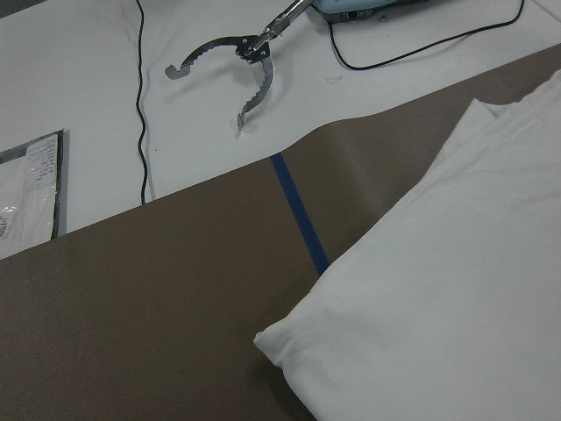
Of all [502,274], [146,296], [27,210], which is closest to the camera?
[502,274]

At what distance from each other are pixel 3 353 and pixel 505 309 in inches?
13.95

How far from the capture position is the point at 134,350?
0.286 m

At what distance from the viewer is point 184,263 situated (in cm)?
31.5

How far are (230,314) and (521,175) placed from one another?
0.233 m

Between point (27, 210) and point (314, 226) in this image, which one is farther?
point (27, 210)

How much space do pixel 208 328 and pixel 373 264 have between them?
4.87 inches

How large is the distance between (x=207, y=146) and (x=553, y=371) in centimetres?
41.8

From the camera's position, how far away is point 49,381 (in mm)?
286

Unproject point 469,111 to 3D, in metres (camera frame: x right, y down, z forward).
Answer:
(0.151, -0.081, 0.328)

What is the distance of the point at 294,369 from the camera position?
9.83 inches

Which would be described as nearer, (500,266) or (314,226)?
(500,266)

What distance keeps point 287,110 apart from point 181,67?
6.63 inches

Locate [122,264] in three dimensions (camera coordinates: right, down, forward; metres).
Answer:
(-0.127, 0.041, 0.326)

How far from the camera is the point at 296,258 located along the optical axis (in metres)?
0.300

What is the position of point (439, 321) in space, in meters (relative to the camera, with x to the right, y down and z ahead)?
(0.100, 0.068, 0.257)

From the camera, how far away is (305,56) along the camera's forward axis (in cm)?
57.3

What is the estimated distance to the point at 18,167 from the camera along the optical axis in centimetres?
56.5

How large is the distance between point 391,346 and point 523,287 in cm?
9.2

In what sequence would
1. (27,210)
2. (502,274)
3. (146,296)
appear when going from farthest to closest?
(27,210), (146,296), (502,274)

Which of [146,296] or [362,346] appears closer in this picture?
[362,346]

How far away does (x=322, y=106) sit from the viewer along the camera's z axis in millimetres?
518

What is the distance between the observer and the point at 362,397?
242mm
